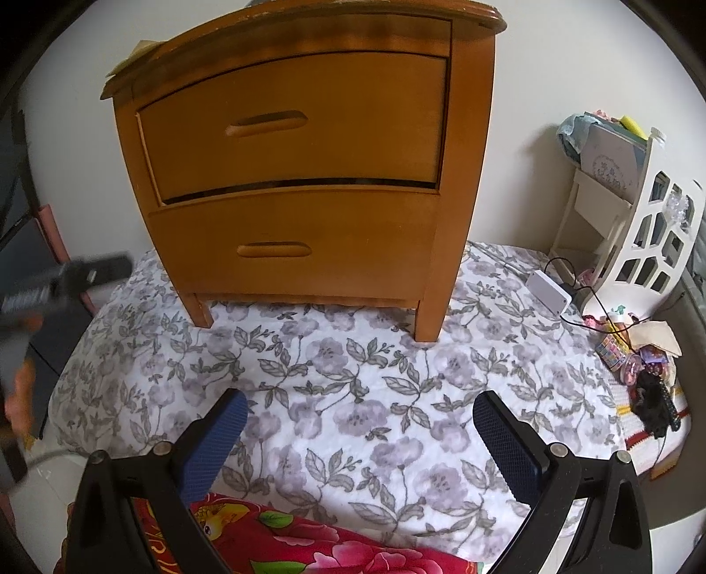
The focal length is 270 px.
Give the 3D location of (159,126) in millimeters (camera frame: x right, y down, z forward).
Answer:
(-254, -235, 213)

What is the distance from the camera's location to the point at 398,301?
1.326ft

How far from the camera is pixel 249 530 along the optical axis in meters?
0.171

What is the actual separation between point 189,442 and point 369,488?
292 mm

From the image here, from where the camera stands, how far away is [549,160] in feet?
1.611

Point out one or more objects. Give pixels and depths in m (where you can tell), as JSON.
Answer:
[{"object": "wooden nightstand", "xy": [300, 145], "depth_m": 0.251}, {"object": "white lattice rack", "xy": [653, 234]}, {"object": "floral quilt", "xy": [353, 375], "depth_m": 0.410}, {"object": "red flowered cloth", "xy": [309, 543]}, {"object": "cable", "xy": [574, 274]}]

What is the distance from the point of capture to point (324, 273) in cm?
36.0

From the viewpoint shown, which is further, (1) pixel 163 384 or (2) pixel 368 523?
(1) pixel 163 384

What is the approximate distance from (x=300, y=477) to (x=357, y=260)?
0.293 metres

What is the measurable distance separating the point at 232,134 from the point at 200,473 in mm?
321

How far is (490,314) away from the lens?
49.0 centimetres

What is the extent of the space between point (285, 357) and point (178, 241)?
25.6 centimetres

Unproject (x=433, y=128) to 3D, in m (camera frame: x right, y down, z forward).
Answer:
(0.078, -0.188, 0.225)

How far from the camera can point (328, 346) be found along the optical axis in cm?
44.6

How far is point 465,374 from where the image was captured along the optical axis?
404mm

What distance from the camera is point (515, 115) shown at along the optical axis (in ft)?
1.423

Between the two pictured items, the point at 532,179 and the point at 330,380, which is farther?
the point at 532,179

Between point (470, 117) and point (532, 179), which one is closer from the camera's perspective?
point (470, 117)
